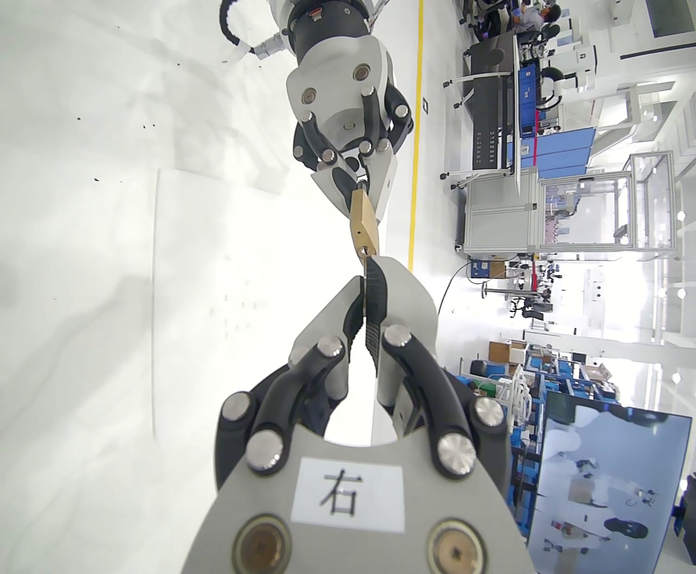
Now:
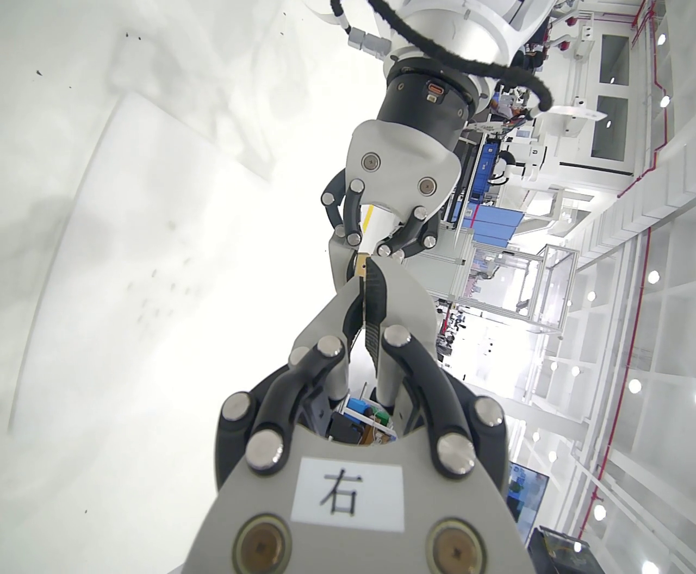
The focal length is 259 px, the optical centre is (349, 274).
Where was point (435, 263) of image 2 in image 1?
[502, 217]
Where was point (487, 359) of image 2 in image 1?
[598, 304]
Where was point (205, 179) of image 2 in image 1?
[240, 213]
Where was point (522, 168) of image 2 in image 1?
[573, 79]
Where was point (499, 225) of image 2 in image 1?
[570, 151]
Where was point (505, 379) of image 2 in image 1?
[626, 322]
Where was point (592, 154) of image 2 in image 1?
[656, 34]
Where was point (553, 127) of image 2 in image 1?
[597, 20]
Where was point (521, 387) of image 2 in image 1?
[646, 326]
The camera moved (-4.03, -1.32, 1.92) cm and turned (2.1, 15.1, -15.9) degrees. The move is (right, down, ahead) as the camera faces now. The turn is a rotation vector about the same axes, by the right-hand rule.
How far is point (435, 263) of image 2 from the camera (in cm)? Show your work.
Same point in image 1: (502, 217)
Lens distortion: small
Without the rotation = (502, 217) rotated by (-2.1, -15.1, 15.9) degrees = (428, 263)
Shift in x = 428 - 435 = -7 px, too small to triangulate
Depth: about 321.3 cm
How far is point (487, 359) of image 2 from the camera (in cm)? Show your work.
Same point in image 1: (598, 304)
Lens distortion: too large to triangulate
Depth: about 641.7 cm
